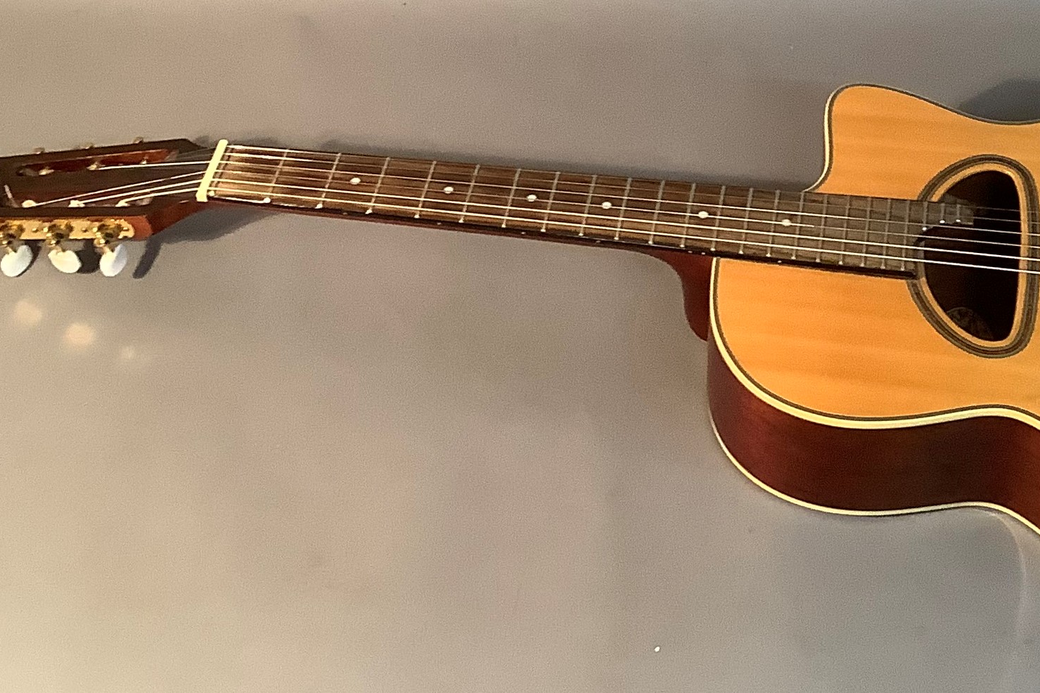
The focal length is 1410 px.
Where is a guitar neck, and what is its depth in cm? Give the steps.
Location: (588, 205)
Edges: (207, 173), (970, 218)
Apparent span = sqrt((970 - 207)^2 + (218 - 173)^2) = 764 px
Real span: about 50.8 cm
Distance from the camera = focal length * real span / apparent span = 1410 * 50.8 / 764 = 93.8 cm
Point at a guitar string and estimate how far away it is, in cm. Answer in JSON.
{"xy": [905, 245], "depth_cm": 91.7}
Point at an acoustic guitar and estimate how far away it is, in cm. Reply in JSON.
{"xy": [1015, 320], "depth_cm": 89.3}
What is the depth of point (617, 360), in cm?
102.9
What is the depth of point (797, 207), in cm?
93.4
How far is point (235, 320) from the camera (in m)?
1.045
